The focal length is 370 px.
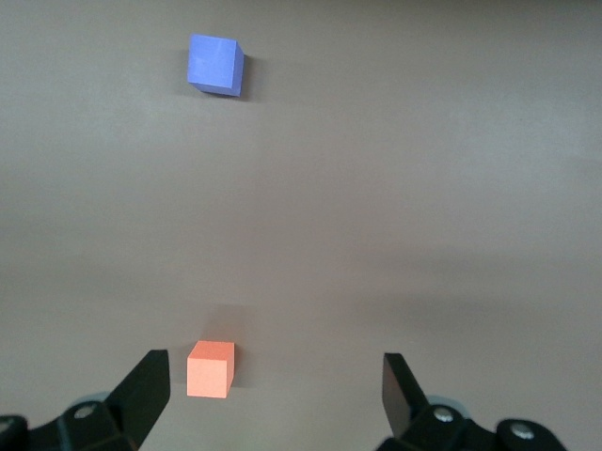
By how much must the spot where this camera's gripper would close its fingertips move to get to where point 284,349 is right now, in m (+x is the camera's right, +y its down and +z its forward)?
(-0.021, 0.145, 0.441)

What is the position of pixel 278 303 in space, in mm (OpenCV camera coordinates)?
(-40, 125, 591)

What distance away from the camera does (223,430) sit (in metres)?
0.63

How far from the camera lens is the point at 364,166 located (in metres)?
0.56

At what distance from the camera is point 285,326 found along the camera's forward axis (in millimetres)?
598

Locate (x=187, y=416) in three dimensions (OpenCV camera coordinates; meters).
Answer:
(-0.200, 0.329, 0.626)

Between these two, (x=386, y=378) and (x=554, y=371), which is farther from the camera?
(x=554, y=371)

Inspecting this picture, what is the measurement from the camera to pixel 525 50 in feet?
1.73

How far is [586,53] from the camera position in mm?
528

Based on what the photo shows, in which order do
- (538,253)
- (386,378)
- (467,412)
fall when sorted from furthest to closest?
(467,412) > (538,253) > (386,378)

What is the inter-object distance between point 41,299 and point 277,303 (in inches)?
15.12

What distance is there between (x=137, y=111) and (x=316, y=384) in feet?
1.71

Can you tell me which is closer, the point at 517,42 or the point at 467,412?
the point at 517,42

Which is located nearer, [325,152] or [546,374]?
[325,152]

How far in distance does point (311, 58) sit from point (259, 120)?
0.12 meters

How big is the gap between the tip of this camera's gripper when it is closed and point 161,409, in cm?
5.2

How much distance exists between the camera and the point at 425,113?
0.54m

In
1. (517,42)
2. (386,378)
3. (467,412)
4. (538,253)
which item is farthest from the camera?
(467,412)

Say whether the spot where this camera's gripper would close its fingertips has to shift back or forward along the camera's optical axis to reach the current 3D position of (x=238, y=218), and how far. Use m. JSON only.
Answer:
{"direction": "forward", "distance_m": 0.404}

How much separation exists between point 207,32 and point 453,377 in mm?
673

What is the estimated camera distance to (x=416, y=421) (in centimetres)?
10.4

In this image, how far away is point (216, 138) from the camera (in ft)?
1.80

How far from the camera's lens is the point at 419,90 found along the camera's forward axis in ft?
1.76

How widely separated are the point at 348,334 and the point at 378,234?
0.573 ft

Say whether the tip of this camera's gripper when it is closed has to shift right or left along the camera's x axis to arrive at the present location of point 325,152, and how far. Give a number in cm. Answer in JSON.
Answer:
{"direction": "right", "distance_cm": 4.5}

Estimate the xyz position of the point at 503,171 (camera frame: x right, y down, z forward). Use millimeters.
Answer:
(308, -86, 556)

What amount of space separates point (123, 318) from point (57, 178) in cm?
24.2
